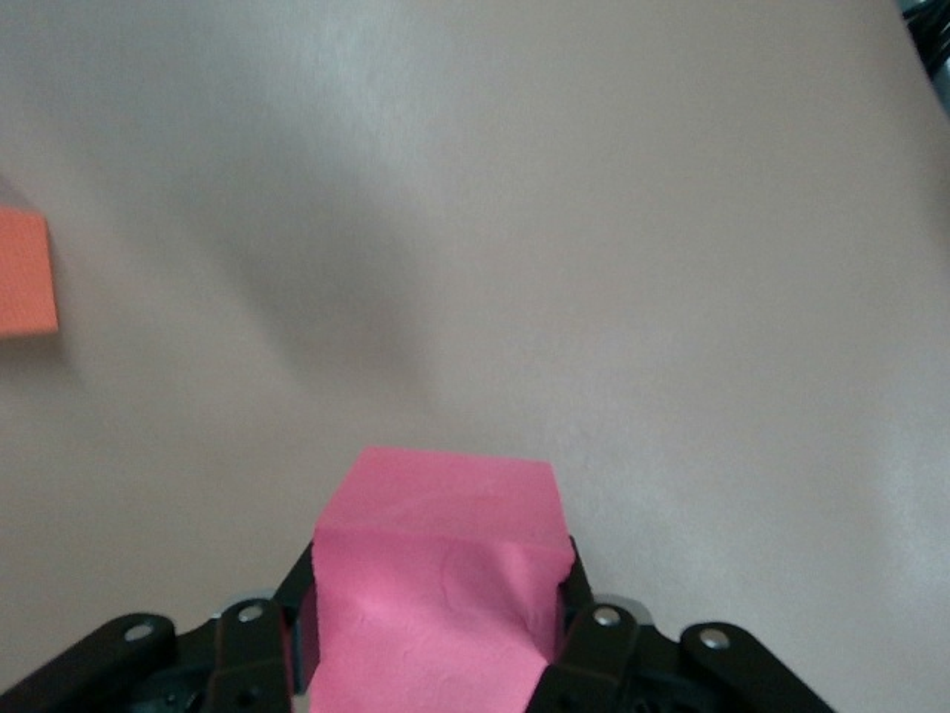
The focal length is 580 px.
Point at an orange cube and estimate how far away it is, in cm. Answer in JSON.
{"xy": [27, 271], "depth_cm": 28.8}
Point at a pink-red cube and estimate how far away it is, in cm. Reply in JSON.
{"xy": [441, 571], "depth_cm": 12.8}
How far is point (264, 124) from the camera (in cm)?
29.9
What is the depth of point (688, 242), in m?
0.317
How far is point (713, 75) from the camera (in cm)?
30.5
